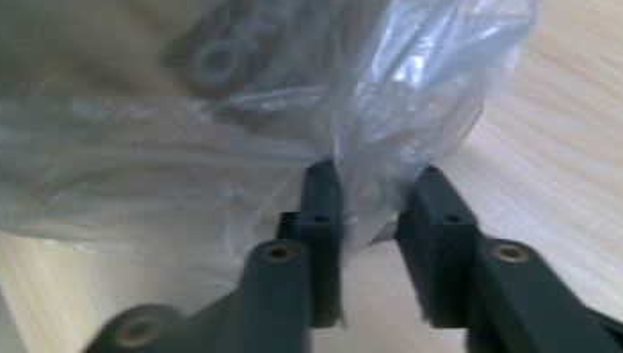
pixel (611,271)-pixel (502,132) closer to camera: pixel (611,271)
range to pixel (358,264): 24.6 cm
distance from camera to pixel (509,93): 25.4 cm
